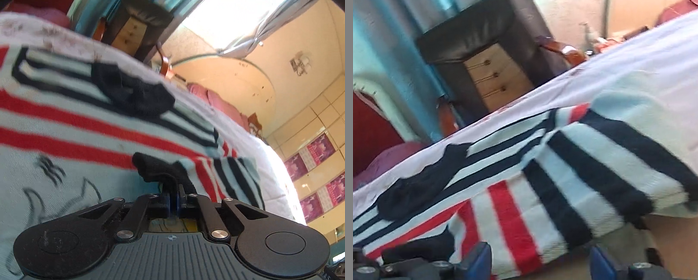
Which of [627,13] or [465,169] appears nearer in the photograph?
[465,169]

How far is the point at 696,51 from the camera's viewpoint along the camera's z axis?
0.351 meters

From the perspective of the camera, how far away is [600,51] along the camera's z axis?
141.1 cm

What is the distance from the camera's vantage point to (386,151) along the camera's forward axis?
1.670 m

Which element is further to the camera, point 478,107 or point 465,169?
point 478,107

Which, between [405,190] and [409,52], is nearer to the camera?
[405,190]

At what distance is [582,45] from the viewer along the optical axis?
157.2 cm

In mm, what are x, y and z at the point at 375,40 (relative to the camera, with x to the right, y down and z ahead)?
(-683, -463, 1418)

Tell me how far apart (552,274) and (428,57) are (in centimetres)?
125.2

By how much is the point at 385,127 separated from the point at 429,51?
54.7 cm

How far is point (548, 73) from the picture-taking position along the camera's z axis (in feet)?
4.565

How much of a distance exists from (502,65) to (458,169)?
102.0 centimetres

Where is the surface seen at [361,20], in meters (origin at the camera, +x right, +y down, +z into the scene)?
(-0.748, -0.555, 1.374)

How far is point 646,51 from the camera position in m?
0.413

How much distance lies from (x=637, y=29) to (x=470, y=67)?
79.3cm

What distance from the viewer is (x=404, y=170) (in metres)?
0.487

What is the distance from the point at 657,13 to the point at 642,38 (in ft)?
3.926

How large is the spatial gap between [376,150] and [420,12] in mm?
745

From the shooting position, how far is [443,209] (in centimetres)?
32.6

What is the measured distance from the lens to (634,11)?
4.834 feet

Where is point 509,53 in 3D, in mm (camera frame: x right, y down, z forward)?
(-66, -348, 1348)
